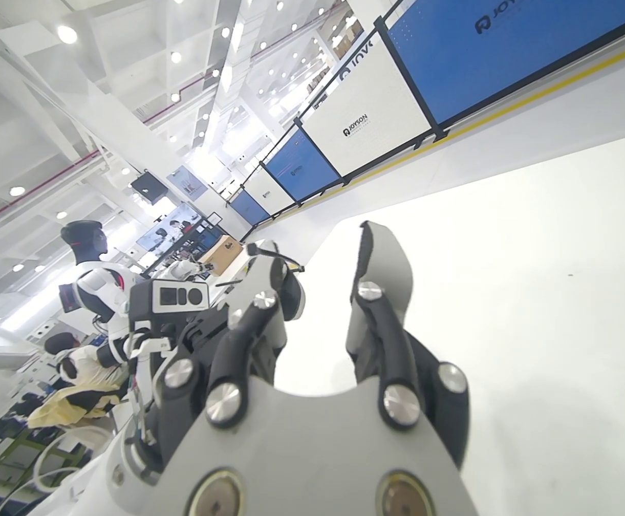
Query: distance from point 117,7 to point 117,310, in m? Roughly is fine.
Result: 4.9
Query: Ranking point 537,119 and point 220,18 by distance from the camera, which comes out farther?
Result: point 220,18
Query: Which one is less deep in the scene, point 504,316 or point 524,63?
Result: point 504,316
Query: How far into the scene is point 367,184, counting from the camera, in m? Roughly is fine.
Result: 2.6
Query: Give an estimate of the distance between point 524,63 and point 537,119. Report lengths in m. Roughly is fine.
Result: 0.5
